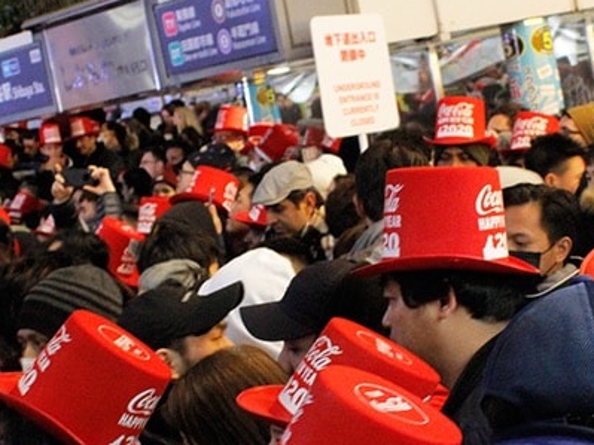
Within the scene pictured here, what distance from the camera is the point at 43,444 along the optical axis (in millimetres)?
3604

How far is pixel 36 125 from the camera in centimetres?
1947

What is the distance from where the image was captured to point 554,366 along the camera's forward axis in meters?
1.91

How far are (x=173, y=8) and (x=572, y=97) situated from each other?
3.49m

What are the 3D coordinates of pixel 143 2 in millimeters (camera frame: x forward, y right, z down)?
(13782, -1354, -1947)

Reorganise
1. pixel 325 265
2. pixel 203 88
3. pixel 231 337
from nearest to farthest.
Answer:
1. pixel 325 265
2. pixel 231 337
3. pixel 203 88

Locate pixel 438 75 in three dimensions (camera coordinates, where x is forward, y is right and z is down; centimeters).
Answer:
(1299, 119, -124)

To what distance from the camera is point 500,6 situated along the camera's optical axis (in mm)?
13004

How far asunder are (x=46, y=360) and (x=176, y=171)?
31.5 ft

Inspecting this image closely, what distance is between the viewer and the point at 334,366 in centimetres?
273

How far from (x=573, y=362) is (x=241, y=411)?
78.0 inches

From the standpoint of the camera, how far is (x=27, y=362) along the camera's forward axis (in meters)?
5.07

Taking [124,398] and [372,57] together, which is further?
[372,57]

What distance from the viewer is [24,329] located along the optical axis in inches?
204

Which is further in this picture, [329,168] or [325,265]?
[329,168]

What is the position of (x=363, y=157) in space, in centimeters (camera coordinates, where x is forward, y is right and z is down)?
(697, 30, -29)

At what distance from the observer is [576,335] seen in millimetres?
1922

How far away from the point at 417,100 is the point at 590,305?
11.2m

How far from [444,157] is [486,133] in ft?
2.92

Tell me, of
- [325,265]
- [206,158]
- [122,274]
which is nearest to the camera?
[325,265]

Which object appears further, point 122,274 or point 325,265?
point 122,274

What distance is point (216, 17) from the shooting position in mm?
12497

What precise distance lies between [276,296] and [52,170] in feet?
27.3
